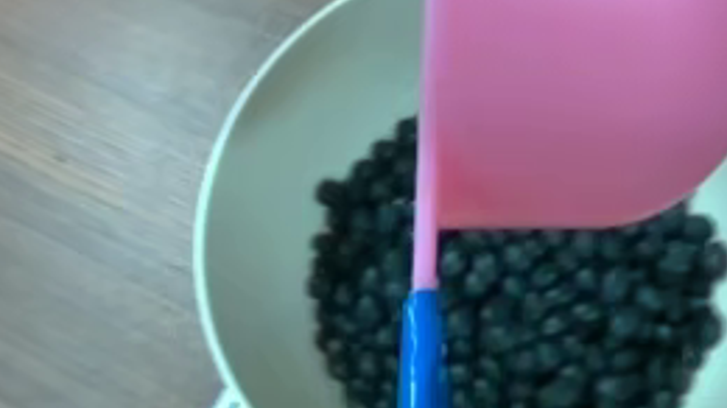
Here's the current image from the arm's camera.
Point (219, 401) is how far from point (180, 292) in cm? 5.7 centimetres.
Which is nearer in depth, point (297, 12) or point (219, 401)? Point (219, 401).
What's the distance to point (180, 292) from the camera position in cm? 36.3 centimetres.
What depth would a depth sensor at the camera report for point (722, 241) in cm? 27.1 centimetres.
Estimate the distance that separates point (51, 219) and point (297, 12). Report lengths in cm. 13.5 centimetres.
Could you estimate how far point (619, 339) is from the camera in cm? 26.8 centimetres.
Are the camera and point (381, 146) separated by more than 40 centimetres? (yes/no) No.
